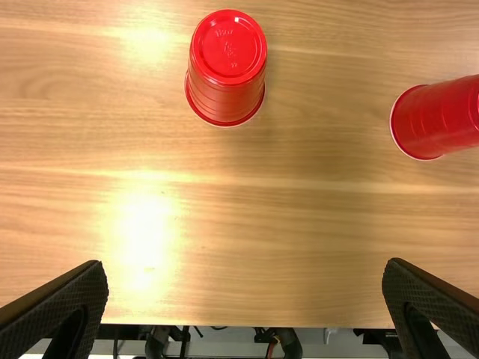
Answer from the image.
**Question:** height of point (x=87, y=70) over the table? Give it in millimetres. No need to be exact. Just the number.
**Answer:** 0

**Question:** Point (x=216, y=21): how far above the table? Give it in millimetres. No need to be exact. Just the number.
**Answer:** 112

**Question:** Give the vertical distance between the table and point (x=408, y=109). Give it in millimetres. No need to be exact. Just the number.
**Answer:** 27

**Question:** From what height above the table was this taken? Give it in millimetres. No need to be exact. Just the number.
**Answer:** 352

